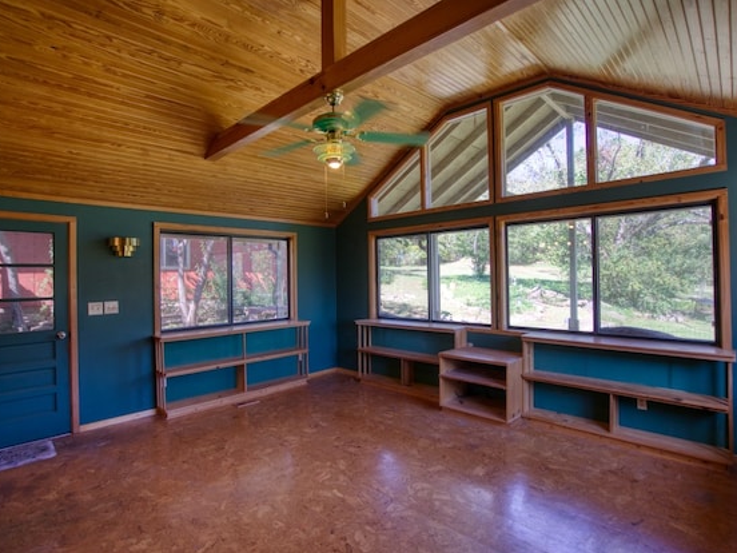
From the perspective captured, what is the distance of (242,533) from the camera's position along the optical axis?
236 cm

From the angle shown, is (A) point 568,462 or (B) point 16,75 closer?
(B) point 16,75

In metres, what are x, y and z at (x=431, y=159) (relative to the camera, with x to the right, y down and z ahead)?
(0.86, -1.60, 5.20)

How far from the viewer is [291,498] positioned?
2718 millimetres

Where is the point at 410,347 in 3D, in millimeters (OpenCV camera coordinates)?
(595, 1018, 5440)

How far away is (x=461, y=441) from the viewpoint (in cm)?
364

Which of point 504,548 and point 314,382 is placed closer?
point 504,548

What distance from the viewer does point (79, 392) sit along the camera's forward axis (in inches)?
155

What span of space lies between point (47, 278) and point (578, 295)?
216 inches

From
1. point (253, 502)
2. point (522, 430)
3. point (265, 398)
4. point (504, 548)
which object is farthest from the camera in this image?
point (265, 398)

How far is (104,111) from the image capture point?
308cm

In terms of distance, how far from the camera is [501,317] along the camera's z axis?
4.54 m

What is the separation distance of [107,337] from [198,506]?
95.7 inches

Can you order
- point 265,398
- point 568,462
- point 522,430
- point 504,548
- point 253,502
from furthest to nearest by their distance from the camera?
point 265,398
point 522,430
point 568,462
point 253,502
point 504,548

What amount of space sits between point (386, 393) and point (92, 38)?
181 inches

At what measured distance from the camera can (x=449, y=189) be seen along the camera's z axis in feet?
16.4

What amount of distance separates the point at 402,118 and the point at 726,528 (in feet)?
14.8

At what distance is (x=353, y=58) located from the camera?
7.48 feet

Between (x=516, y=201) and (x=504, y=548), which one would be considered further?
(x=516, y=201)

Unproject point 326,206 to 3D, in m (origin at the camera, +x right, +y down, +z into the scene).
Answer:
(-0.65, -1.08, 5.82)

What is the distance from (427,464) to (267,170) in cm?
360

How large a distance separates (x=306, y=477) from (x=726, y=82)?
14.0ft

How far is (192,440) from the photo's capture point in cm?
372
